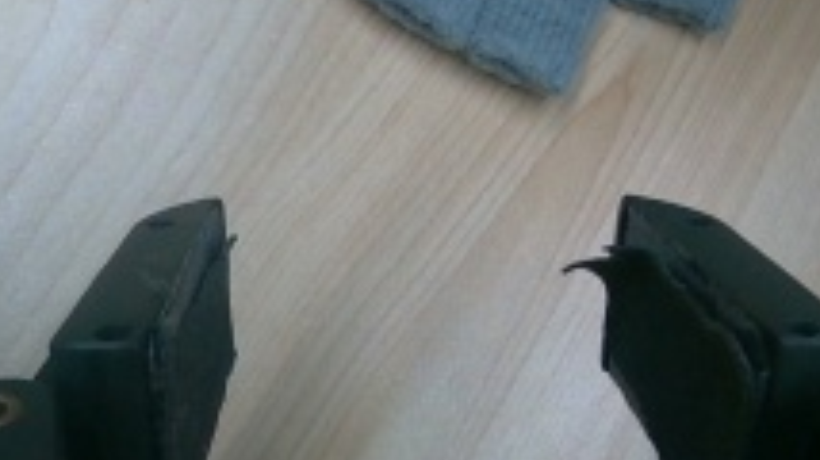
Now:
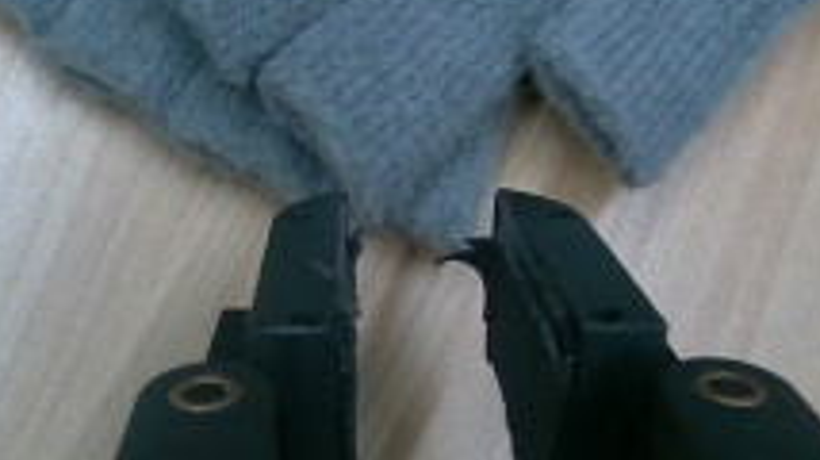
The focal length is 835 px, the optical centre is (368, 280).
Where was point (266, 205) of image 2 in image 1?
[430, 55]
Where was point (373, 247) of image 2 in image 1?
[500, 94]
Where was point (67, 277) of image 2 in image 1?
[295, 79]
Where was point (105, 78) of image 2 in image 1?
out of view
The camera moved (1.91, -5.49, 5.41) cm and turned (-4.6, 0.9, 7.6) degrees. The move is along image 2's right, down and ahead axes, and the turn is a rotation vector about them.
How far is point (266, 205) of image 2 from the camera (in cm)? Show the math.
Match in image 1: (430, 55)
Lens distortion: small
Without the rotation = (430, 55) rotated by (4.6, -0.9, -7.6) degrees = (383, -24)
Disparity in y = -24 − 205 = -229 px
Pixels from centre = -24 − 280 = -304 px
Depth = (focal length × move down − pixels from centre × move ahead) / disparity = (835 × (-5.49) − (-304) × 5.41) / (-229) = (-4584.15 − (-1644.64)) / (-229) = -2939.51 / (-229) = 12.8 cm
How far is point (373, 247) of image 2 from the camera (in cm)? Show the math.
Match in image 1: (500, 94)
Lens distortion: small
Without the rotation = (500, 94) rotated by (4.6, -0.9, -7.6) degrees = (459, 7)
Disparity in y = 7 − 247 = -240 px
Pixels from centre = 7 − 280 = -273 px
Depth = (focal length × move down − pixels from centre × move ahead) / disparity = (835 × (-5.49) − (-273) × 5.41) / (-240) = (-4584.15 − (-1476.93)) / (-240) = -3107.22 / (-240) = 12.9 cm
